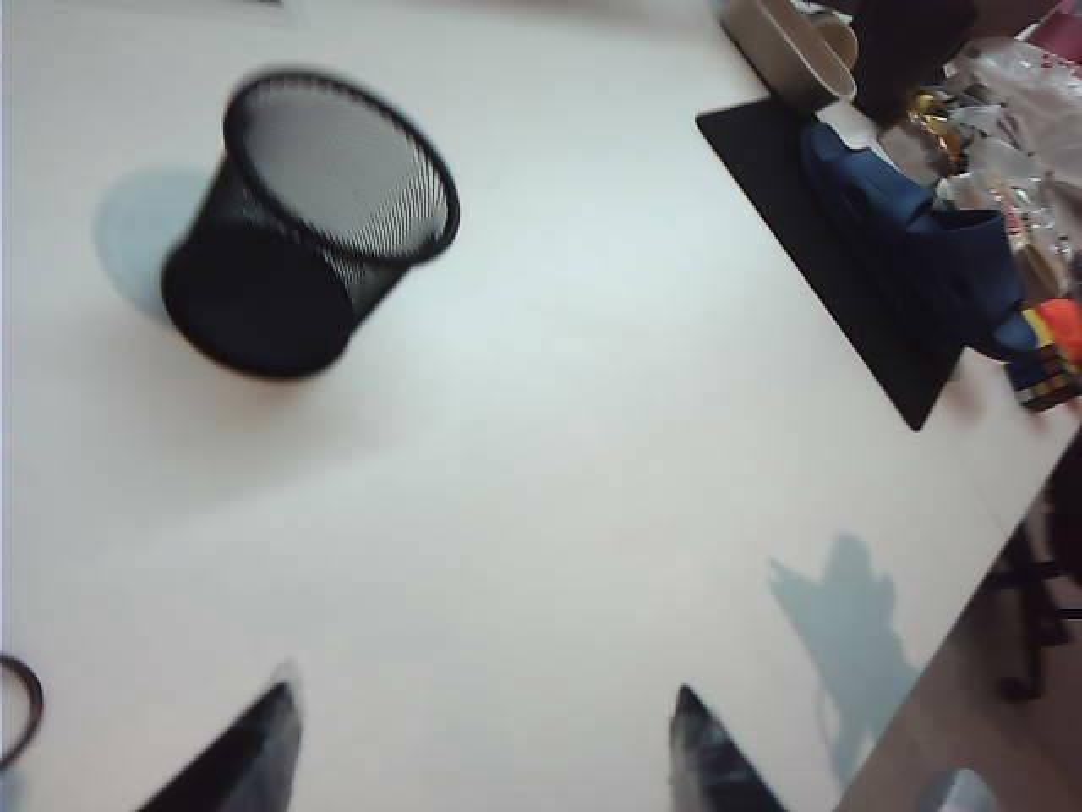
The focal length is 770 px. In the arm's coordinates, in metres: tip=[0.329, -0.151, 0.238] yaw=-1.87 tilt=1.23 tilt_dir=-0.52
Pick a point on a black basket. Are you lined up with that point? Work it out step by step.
Black basket: at (332, 195)
Spot straight below the gripper: below the image
Error right in the image ~ -0.015 m
Error up in the image ~ 0.257 m
Image right, in the arm's axes = (cos(yaw), sin(yaw)) = (cos(-1.87), sin(-1.87)) = (-0.295, -0.956)
Image up, in the arm's axes = (-sin(yaw), cos(yaw)) = (0.956, -0.295)
Move = error right * image right + error up * image up = -0.015 * (-0.295, -0.956) + 0.257 * (0.956, -0.295) = (0.250, -0.061) m
Target = tip + move = (0.329, -0.151) + (0.250, -0.061) = (0.579, -0.212) m
Length of the move = sqrt(0.250**2 + (-0.061)**2) = 0.257 m
Lined up (within 0.02 m)? 0.257 >= 0.02, so no
